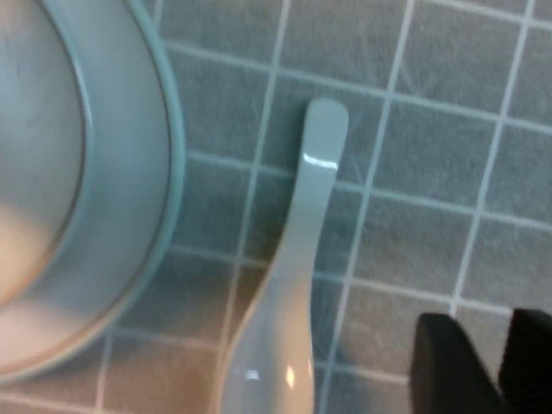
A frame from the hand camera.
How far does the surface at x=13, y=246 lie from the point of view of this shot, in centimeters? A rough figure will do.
21

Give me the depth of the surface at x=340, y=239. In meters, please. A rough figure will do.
0.22

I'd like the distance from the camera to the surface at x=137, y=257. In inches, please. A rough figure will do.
8

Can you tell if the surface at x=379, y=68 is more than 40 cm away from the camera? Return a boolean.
false

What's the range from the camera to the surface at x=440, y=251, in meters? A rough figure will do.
0.22

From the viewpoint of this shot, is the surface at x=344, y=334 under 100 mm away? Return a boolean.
false

